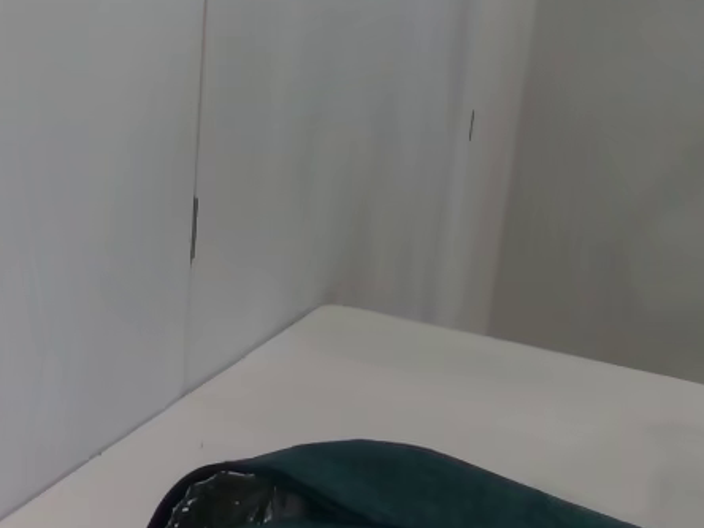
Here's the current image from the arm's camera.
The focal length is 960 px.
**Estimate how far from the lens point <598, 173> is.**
146.3 cm

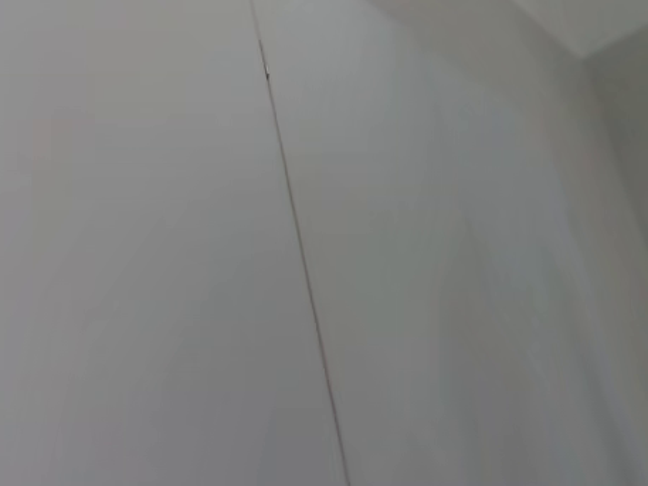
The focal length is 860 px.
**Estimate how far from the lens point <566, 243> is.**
123.8 cm

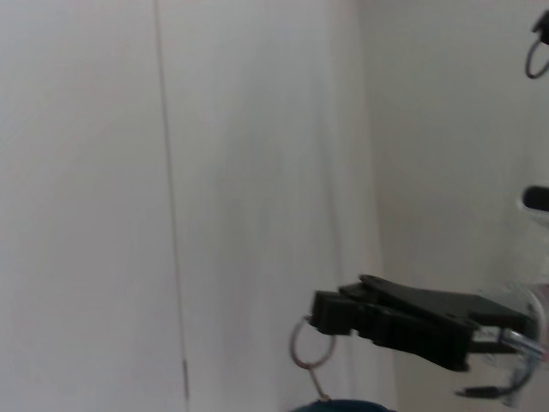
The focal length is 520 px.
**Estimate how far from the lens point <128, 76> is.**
53.3 cm

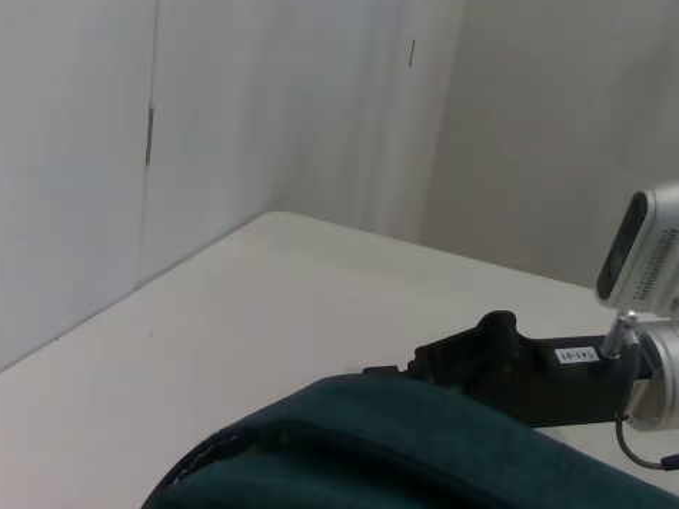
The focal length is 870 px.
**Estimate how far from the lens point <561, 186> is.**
146.8 cm

